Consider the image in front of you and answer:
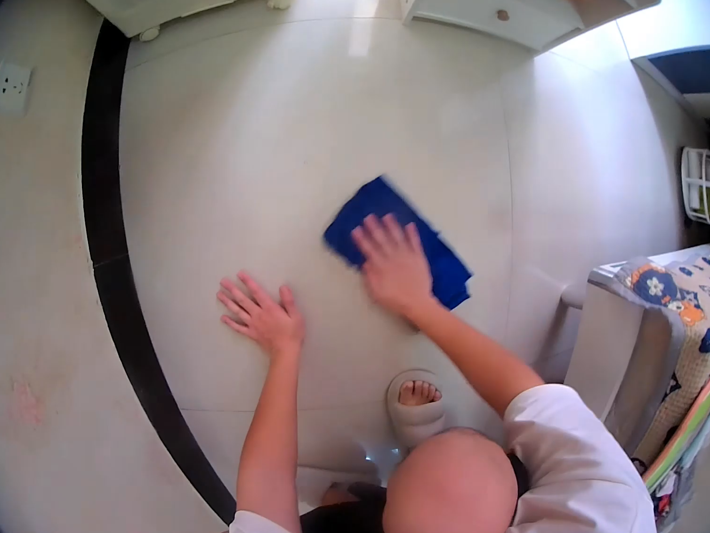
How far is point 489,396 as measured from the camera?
37.2 cm

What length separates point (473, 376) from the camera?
0.39 meters

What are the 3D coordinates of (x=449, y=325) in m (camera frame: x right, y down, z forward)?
(0.149, 0.093, 0.437)

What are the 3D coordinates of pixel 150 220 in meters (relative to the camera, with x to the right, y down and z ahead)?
(-0.409, -0.091, 0.471)

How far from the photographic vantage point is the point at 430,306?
0.47m

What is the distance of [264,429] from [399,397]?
305 millimetres

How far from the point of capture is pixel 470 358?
400 mm

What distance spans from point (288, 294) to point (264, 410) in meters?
0.20

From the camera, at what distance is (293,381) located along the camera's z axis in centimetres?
46.0

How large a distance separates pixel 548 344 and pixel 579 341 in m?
0.25

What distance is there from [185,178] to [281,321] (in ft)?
1.07

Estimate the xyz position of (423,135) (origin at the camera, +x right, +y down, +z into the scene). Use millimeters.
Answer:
(123, -238, 481)

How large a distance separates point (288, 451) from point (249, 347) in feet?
0.79

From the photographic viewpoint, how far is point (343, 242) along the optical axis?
0.50 metres

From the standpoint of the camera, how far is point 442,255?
1.721 ft

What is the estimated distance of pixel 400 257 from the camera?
1.633 ft

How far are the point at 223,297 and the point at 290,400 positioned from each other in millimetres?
230

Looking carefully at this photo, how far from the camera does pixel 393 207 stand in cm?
49.3
